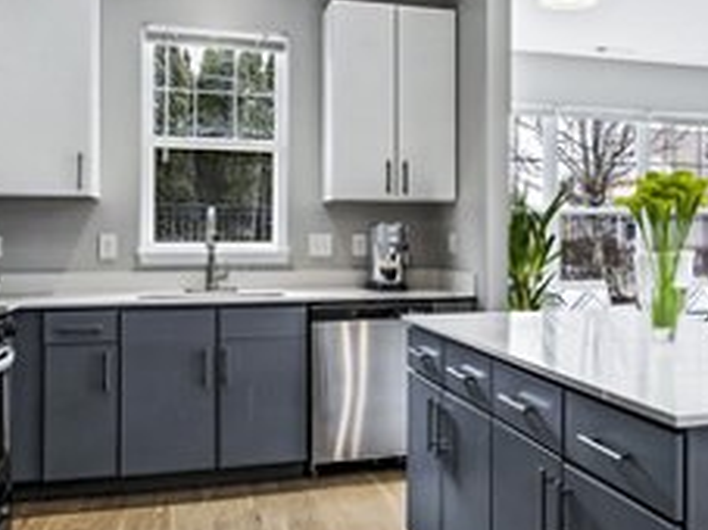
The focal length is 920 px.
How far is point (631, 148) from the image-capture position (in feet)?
24.2

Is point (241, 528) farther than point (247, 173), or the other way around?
point (247, 173)

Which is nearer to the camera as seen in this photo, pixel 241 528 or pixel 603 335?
pixel 603 335

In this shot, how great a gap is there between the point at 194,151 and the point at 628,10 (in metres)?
2.87

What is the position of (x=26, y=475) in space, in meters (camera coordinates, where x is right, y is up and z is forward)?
(-1.34, -0.88, 4.20)

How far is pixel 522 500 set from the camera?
2.17 m

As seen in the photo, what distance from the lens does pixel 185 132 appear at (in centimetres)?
496

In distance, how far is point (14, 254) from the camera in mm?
4755

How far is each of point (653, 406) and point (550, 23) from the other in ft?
16.7

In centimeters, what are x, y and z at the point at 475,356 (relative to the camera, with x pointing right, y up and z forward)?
(34, -25, 253)

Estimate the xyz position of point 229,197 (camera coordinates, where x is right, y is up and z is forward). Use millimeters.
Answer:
(-619, 355, 5006)

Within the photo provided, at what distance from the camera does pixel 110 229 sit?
15.9 feet

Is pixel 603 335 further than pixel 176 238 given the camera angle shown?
No

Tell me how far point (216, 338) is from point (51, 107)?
1307 millimetres

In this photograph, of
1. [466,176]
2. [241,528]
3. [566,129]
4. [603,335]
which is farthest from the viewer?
[566,129]

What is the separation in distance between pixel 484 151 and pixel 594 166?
3.29 m

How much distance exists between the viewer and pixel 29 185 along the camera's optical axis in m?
4.51

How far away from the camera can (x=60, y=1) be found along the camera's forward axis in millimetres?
4508

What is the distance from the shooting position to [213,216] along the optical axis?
491 centimetres

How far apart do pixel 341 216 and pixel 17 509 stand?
79.8 inches

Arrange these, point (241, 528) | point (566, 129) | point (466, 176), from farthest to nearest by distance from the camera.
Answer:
point (566, 129) > point (466, 176) > point (241, 528)

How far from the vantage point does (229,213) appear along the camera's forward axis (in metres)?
5.00

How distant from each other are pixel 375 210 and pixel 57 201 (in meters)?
1.56
